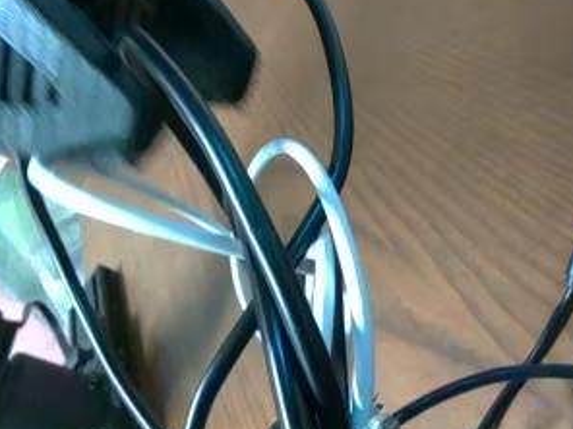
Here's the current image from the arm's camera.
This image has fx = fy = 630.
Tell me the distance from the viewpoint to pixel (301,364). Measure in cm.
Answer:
8.6 cm
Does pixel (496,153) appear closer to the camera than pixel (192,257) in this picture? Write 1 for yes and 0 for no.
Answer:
1
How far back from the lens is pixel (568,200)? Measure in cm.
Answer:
22.8 cm
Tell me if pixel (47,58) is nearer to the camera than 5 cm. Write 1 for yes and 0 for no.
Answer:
0
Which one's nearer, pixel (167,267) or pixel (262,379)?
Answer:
pixel (262,379)
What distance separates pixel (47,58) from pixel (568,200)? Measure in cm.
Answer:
19.0 cm
